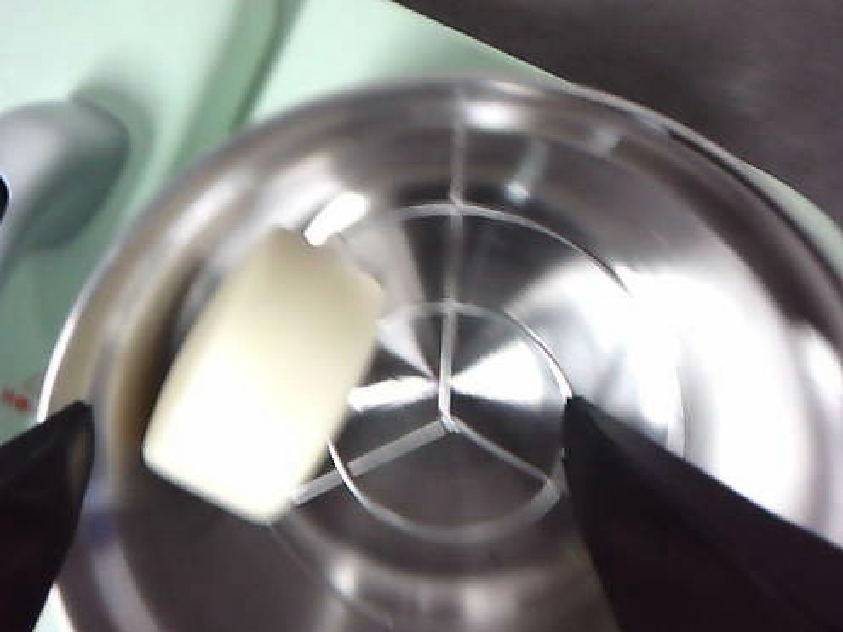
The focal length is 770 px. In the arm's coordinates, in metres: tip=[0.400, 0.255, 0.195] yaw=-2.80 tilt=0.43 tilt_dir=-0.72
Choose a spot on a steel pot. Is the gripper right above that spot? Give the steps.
Steel pot: at (518, 346)
Going straight down, the gripper lands at: (366, 388)
Gap right in the picture: about 0.032 m
Gap up in the picture: about 0.006 m
Picture right, in the arm's axes = (cos(yaw), sin(yaw)) = (cos(-2.80), sin(-2.80)) = (-0.942, -0.335)
Picture up, in the arm's axes = (-sin(yaw), cos(yaw)) = (0.335, -0.942)
Move = gap right * picture right + gap up * picture up = 0.032 * (-0.942, -0.335) + 0.006 * (0.335, -0.942) = (-0.028, -0.016) m
New position = tip + move = (0.400, 0.255) + (-0.028, -0.016) = (0.372, 0.239) m
Distance to move = sqrt((-0.028)^2 + (-0.016)^2) = 0.032 m
Lined up (within 0.02 m)? 0.032 >= 0.02, so no
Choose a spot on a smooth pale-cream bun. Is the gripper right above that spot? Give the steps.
Smooth pale-cream bun: at (263, 375)
Going straight down, the gripper lands at: (366, 388)
Gap right in the picture: about -0.019 m
Gap up in the picture: about 0.004 m
Picture right, in the arm's axes = (cos(yaw), sin(yaw)) = (cos(-2.80), sin(-2.80)) = (-0.942, -0.335)
Picture up, in the arm's axes = (-sin(yaw), cos(yaw)) = (0.335, -0.942)
Move = gap right * picture right + gap up * picture up = -0.019 * (-0.942, -0.335) + 0.004 * (0.335, -0.942) = (0.019, 0.003) m
New position = tip + move = (0.400, 0.255) + (0.019, 0.003) = (0.419, 0.258) m
Distance to move = sqrt(0.019^2 + 0.003^2) = 0.019 m
Lined up (within 0.02 m)? 0.019 < 0.02, so yes
